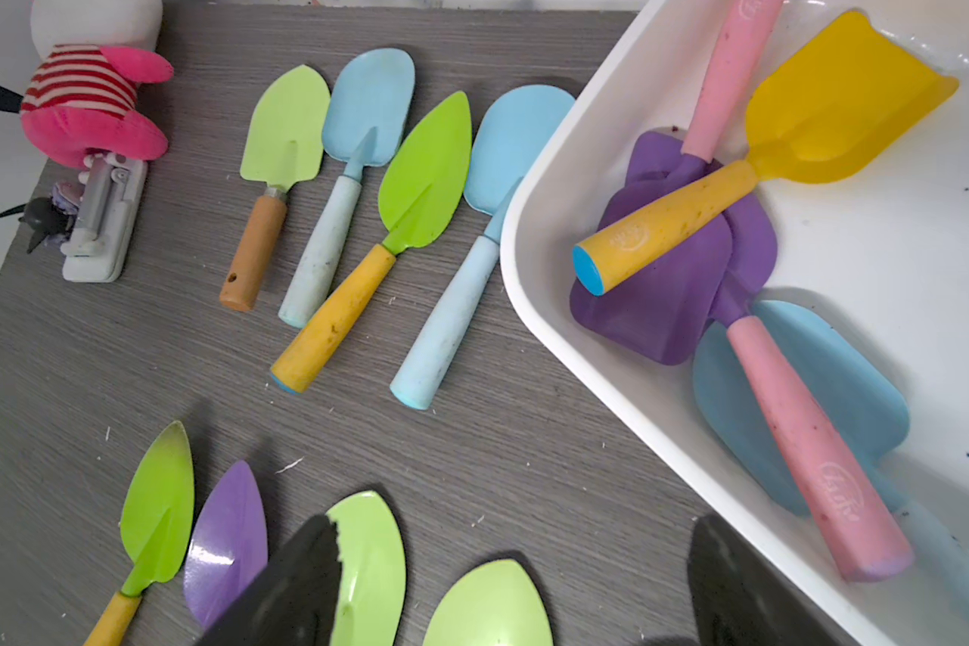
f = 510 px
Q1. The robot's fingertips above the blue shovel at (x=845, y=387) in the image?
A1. No

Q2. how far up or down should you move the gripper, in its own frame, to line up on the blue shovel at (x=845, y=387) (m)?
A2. Down: 0.068m

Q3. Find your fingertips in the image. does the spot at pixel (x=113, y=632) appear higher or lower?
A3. Lower

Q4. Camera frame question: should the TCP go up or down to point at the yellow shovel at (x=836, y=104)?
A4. Up

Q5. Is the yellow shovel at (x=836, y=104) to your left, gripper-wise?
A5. No

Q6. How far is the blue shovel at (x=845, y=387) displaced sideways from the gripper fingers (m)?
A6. Right: 0.144m

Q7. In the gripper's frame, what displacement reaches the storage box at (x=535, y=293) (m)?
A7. Right: 0.004m, then down: 0.038m, then forward: 0.144m

